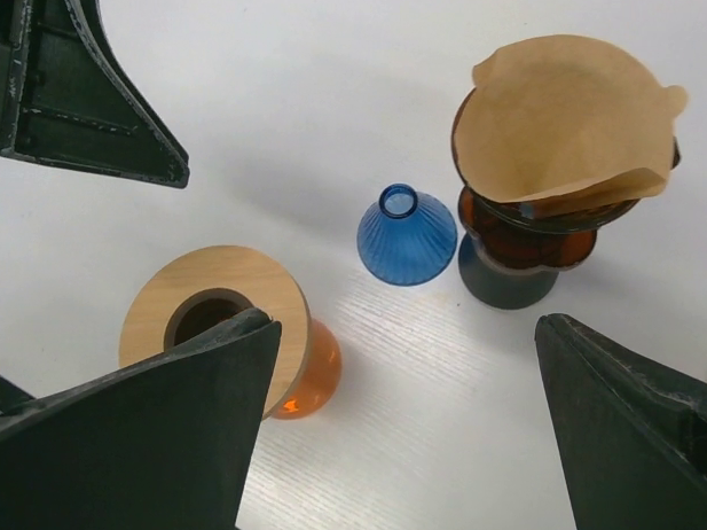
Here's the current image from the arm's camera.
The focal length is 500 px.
Could you check which is nearer to the camera, the brown paper coffee filter at pixel column 565, row 129 or the blue ribbed dripper? -> The brown paper coffee filter.
For a 210 millimetres opening, is the brown paper coffee filter at pixel column 565, row 129 narrow enough? -> Yep.
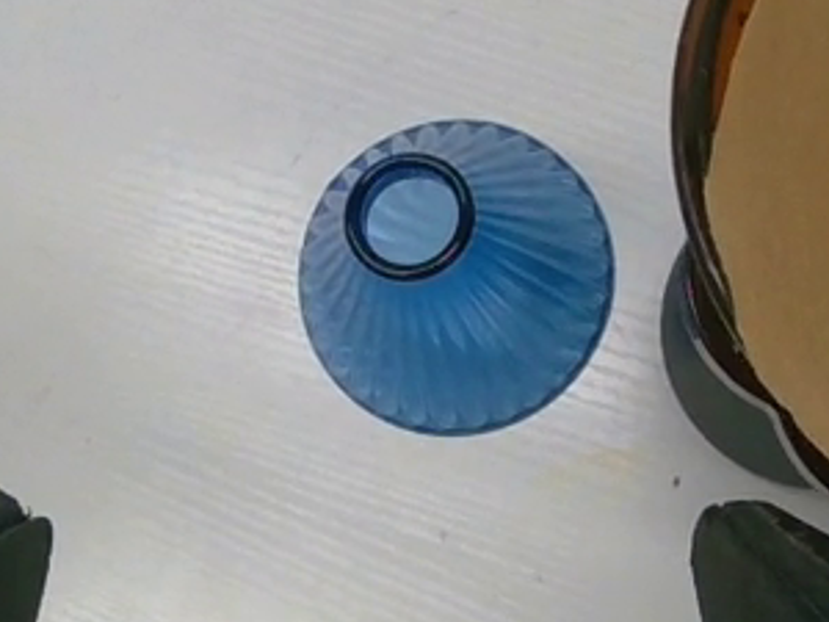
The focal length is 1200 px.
For a 43 millimetres opening, is the blue ribbed cone dripper narrow enough? -> Nope.
